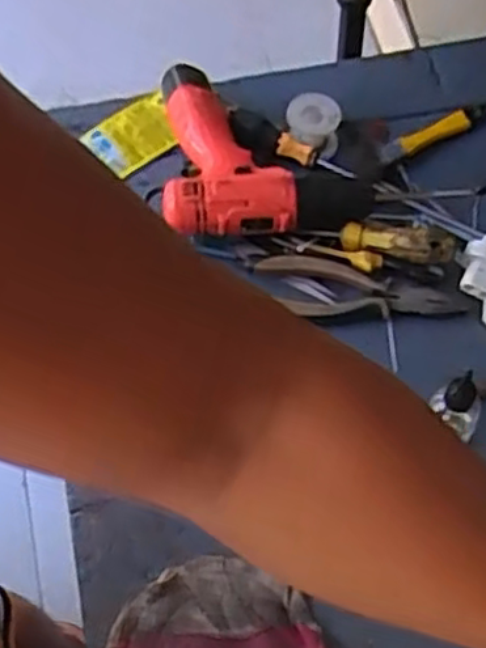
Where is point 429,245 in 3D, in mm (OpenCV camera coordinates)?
(165, -66, 737)

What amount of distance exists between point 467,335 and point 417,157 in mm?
194

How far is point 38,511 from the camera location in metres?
1.393

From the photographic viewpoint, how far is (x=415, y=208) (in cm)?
79.5

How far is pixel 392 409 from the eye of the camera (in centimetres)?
31.3

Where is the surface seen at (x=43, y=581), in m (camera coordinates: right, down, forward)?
(-0.335, 0.437, 1.366)

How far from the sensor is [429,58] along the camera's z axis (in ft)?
3.000

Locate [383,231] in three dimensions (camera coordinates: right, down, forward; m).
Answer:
(0.127, -0.080, 0.758)

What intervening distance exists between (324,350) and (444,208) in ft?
1.744

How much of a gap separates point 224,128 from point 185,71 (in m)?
0.083

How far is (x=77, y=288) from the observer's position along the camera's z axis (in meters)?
0.255

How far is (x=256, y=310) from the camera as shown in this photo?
0.294m

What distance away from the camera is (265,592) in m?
0.621

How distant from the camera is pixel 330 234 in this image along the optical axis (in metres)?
0.776

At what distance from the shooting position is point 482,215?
79.6cm
